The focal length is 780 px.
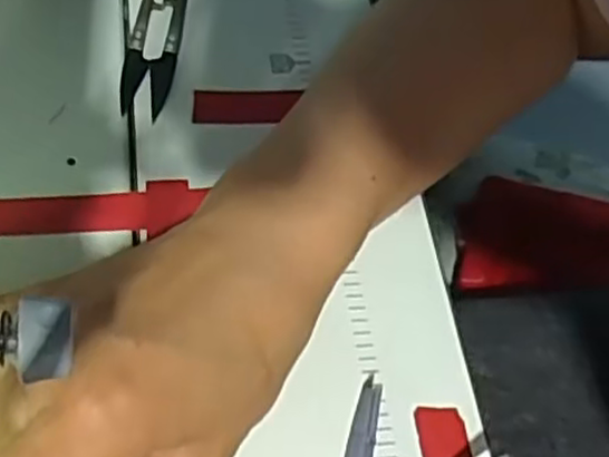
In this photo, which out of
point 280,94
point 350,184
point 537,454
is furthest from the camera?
point 537,454

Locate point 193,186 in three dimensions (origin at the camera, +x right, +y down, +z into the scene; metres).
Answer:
(-0.046, -0.017, 0.321)

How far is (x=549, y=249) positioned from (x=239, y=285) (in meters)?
0.427

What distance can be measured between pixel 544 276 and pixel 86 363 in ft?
1.521

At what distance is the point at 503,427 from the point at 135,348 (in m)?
0.312

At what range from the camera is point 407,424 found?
0.975 feet

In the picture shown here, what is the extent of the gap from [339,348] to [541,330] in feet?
0.766

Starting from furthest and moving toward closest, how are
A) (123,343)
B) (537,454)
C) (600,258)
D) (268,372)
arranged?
(600,258)
(537,454)
(268,372)
(123,343)

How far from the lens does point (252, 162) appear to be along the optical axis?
0.900ft

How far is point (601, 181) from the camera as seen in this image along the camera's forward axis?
0.654 metres

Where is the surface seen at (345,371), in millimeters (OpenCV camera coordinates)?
(14, 52, 302)

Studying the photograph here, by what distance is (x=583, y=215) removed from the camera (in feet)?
2.035

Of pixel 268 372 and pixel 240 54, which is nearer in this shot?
pixel 268 372

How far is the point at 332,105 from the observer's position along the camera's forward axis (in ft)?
0.973

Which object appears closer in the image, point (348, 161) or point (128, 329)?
point (128, 329)

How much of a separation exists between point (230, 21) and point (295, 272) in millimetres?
163

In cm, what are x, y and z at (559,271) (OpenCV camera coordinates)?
(18.1, 2.8, 61.3)

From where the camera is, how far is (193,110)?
0.337 metres

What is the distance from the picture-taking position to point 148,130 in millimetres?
327

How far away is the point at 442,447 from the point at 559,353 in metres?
0.220

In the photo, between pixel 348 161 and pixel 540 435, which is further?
pixel 540 435

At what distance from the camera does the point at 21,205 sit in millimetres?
300

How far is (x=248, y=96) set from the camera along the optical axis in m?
0.346
